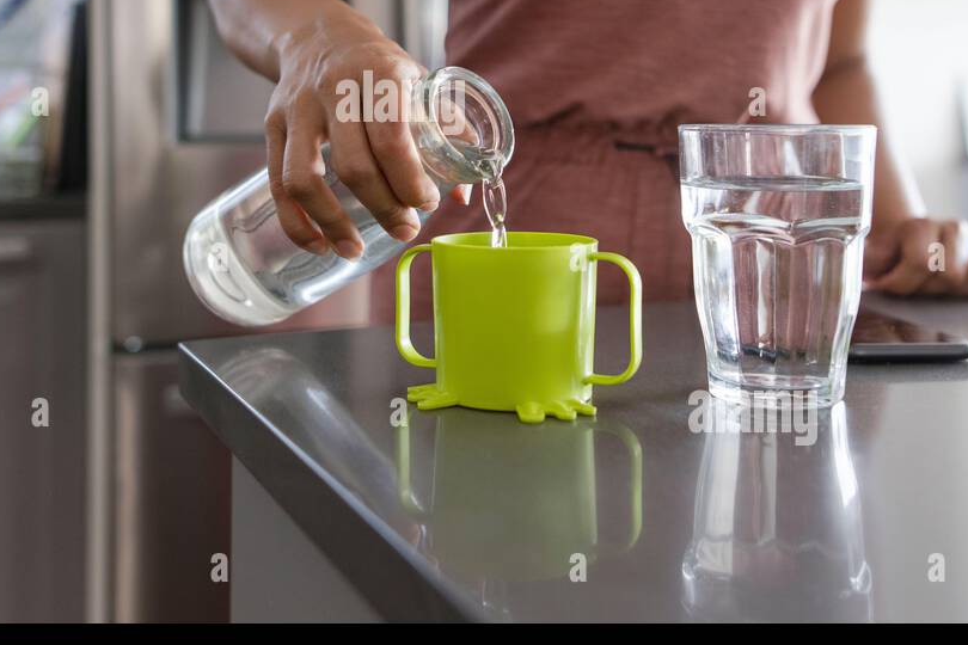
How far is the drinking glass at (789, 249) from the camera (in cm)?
61.0
